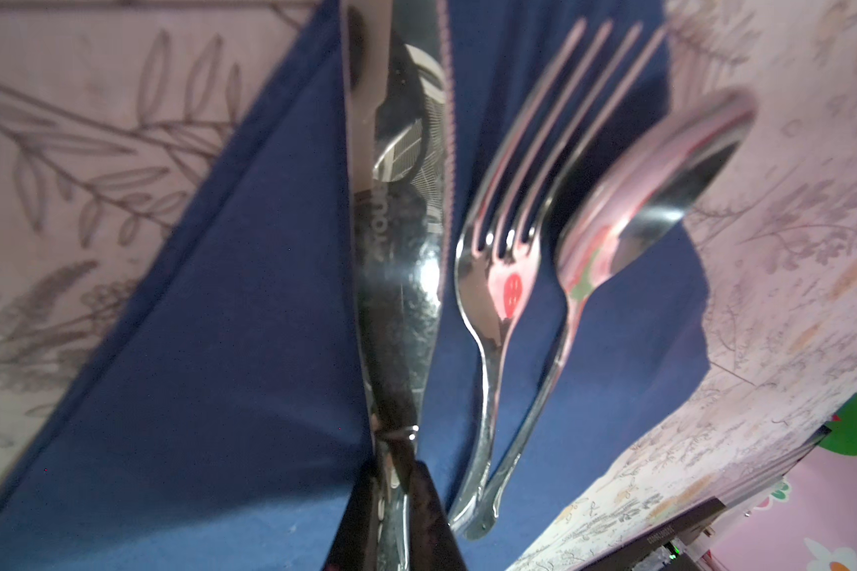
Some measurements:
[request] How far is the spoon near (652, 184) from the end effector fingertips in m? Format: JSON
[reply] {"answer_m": 0.090}
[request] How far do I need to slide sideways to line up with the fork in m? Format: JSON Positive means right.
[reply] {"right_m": 0.023}
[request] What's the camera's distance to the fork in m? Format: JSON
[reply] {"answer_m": 0.071}
